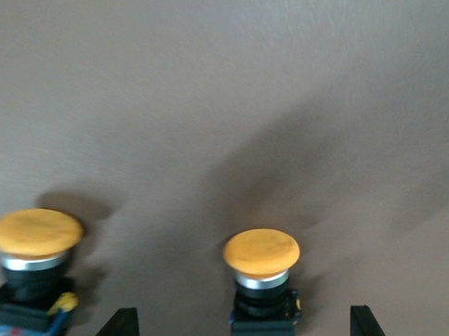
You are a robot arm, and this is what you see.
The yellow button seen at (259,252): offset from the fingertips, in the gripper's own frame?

0.006 meters to the right, 0.023 meters up and 0.019 meters forward

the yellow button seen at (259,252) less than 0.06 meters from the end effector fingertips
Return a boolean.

True

